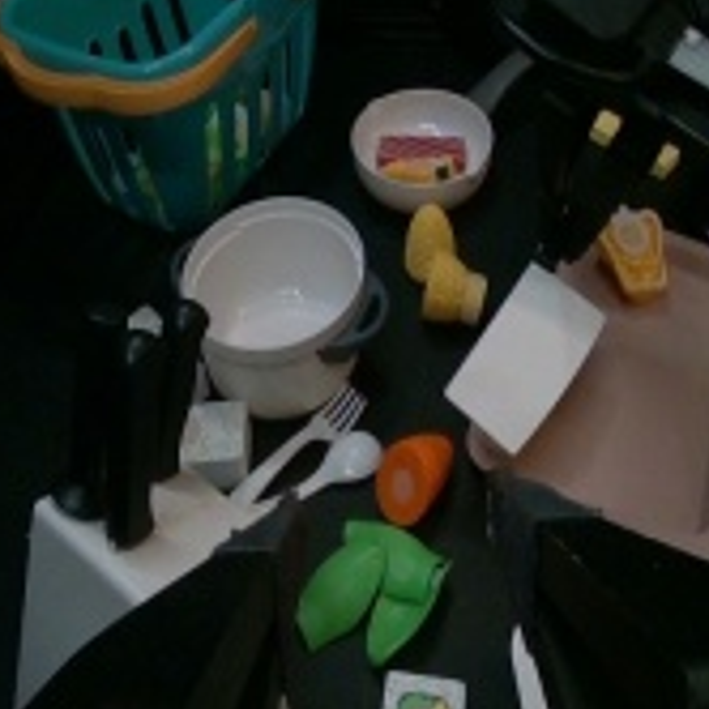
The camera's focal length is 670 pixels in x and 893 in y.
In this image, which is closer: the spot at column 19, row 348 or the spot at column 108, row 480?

The spot at column 108, row 480 is closer to the camera.

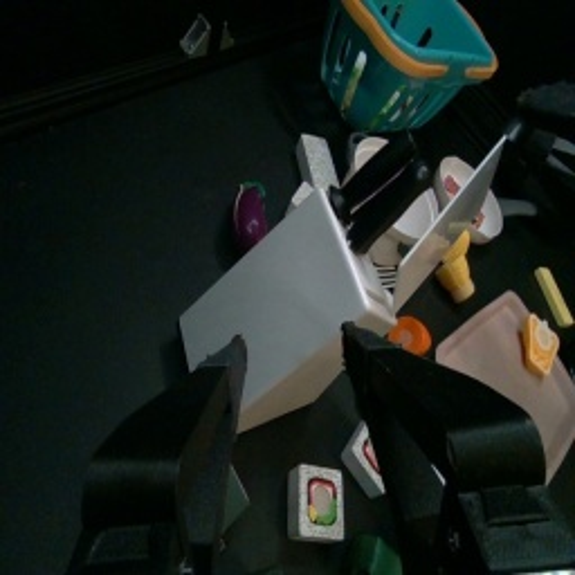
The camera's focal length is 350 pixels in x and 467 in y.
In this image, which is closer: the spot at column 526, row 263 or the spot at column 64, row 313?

The spot at column 64, row 313 is closer to the camera.

